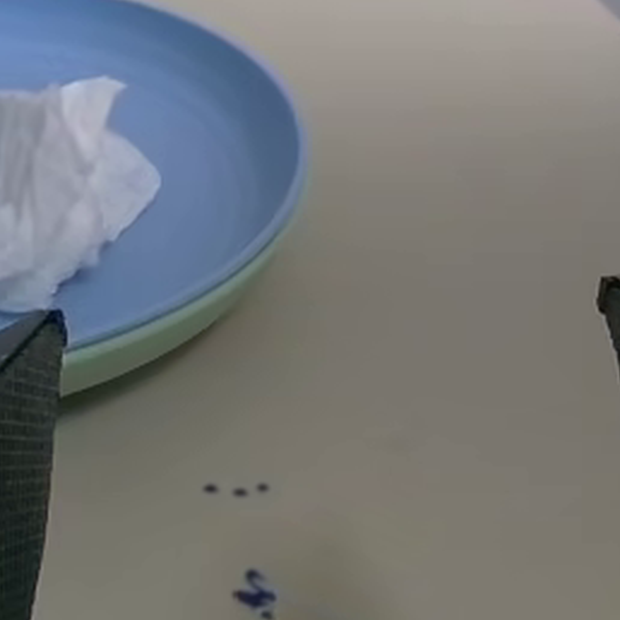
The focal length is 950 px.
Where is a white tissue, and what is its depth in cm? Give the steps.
Pixel: (46, 186)
Edges: (30, 92), (58, 285)
Apparent span = √((58 − 30)² + (285 − 92)²) = 195 px
True span ≈ 4.9 cm
Distance = focal length × true span ÷ apparent span = 950 × 4.9 ÷ 195 = 23.9 cm
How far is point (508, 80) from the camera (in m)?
0.399
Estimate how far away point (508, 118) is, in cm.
37.0
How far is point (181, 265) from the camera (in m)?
0.251
